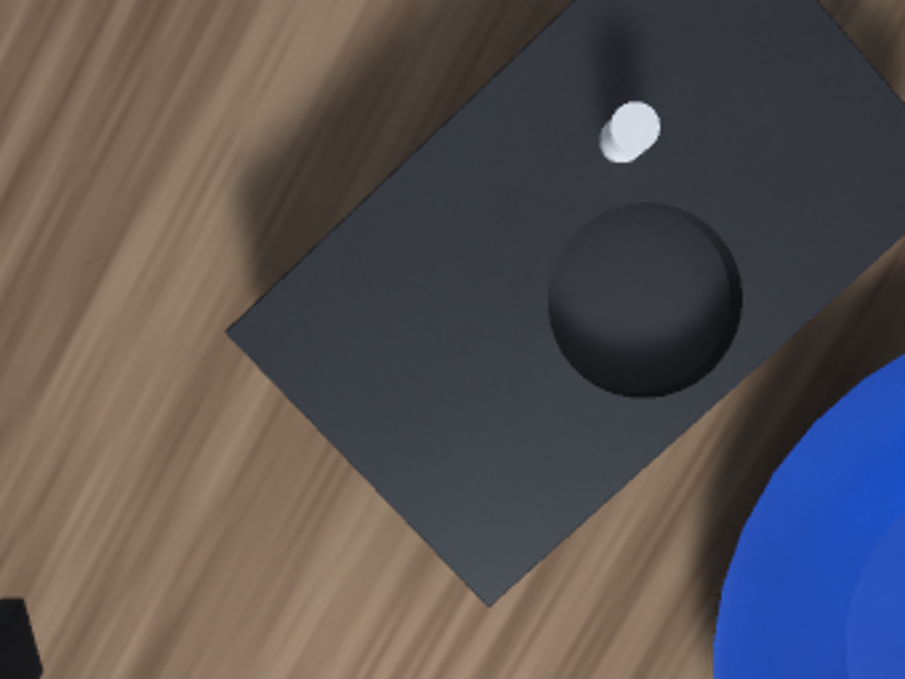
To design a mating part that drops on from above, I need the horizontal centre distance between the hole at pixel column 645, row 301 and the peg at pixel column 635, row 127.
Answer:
1.3 inches
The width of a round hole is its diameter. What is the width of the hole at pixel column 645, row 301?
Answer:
1.6 inches
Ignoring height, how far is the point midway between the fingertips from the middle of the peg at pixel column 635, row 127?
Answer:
2.4 inches
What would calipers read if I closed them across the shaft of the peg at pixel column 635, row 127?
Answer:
0.3 inches
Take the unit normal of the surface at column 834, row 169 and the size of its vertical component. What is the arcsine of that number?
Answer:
90°
